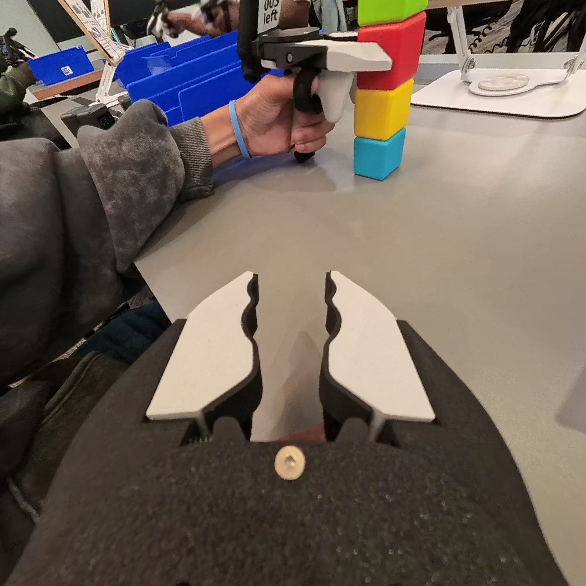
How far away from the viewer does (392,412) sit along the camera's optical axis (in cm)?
6.2

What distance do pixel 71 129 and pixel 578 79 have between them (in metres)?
1.076

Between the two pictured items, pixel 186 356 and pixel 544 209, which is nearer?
pixel 186 356

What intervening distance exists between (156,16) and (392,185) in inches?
48.46

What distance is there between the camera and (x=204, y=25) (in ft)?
2.796

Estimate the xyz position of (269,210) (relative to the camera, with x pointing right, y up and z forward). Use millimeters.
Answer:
(-29, 99, 295)

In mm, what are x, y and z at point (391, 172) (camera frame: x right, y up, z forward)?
(117, 143, 292)

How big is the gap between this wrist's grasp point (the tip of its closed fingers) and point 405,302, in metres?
0.097

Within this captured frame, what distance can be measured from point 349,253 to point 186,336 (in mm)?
176

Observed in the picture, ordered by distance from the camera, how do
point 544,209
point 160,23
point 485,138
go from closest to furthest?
point 544,209 → point 485,138 → point 160,23

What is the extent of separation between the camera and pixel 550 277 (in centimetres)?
17.6

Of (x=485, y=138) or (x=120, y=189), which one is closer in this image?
(x=120, y=189)

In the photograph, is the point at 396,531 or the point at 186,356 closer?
the point at 396,531

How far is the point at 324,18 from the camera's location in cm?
108.5

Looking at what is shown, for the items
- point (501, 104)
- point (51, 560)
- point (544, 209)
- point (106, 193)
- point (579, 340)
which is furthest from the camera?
point (501, 104)

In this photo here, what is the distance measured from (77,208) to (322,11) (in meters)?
1.452

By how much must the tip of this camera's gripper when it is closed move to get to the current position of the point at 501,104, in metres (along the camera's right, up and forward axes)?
(0.290, 0.251, 0.197)

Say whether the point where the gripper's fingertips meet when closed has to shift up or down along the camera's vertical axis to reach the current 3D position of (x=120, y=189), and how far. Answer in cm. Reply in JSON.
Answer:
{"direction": "up", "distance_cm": 9.7}

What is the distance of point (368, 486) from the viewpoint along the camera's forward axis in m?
0.046

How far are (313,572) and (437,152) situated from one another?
0.387 meters

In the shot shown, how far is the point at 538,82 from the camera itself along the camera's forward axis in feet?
1.158

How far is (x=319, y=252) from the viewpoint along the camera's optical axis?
9.24 inches

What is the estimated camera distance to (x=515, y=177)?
250 mm

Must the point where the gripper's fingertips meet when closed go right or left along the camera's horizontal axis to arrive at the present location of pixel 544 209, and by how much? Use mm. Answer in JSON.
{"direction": "right", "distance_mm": 222}

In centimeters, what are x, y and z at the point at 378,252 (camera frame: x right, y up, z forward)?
(7.7, 3.7, 22.1)

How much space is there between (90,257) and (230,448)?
314 mm

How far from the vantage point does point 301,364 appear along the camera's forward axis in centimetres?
17.0
